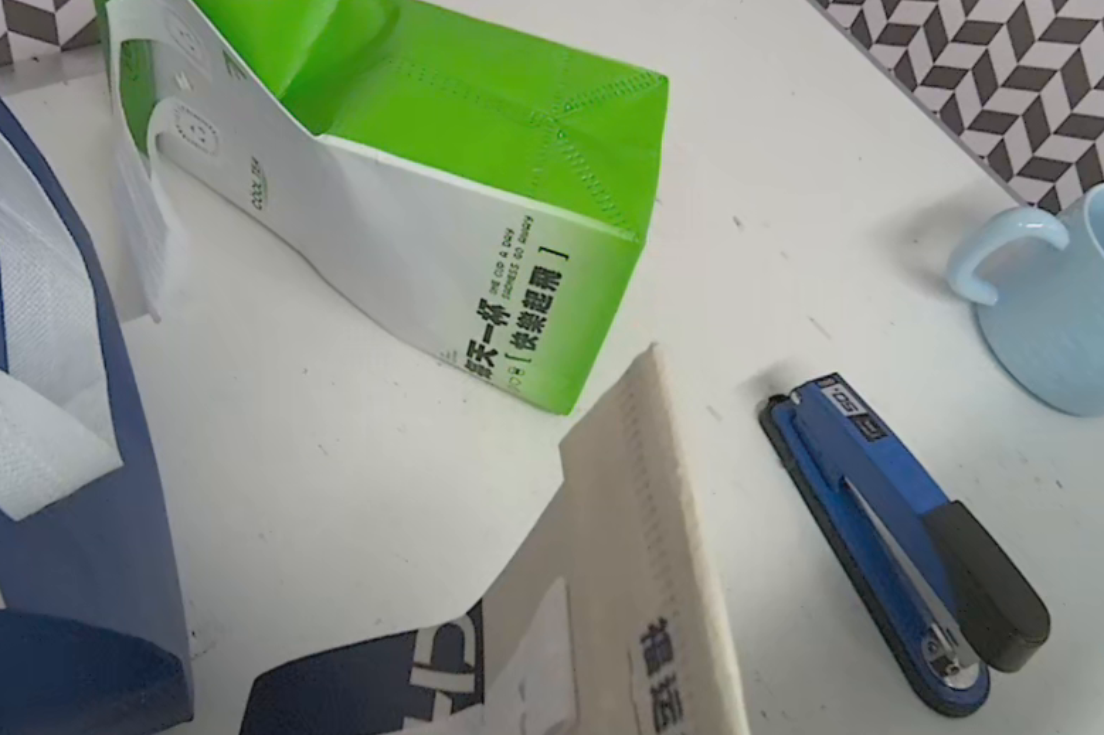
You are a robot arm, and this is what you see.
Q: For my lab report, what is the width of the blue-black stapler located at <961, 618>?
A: Approximately 5.7 centimetres.
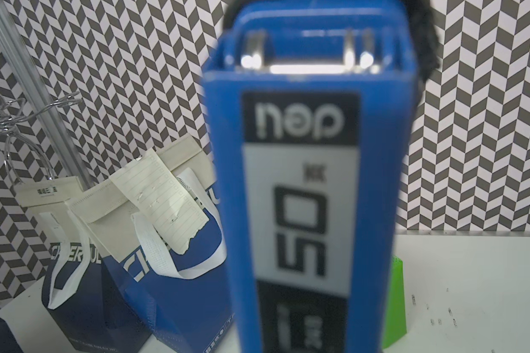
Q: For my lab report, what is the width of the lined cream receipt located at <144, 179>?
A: Approximately 6.6 centimetres.
